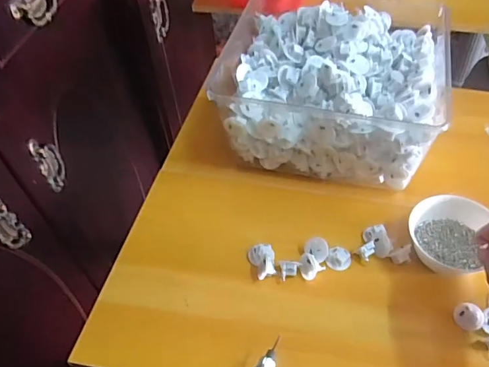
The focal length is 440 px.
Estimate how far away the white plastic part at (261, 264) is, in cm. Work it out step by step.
Endpoints: (261, 243), (261, 280)
Physical size ≈ 4.8 cm
Apparent size = 280 − 243 = 37 px
Distance from the camera = focal length × physical size ÷ apparent size = 440 × 4.8 ÷ 37 = 57.1 cm
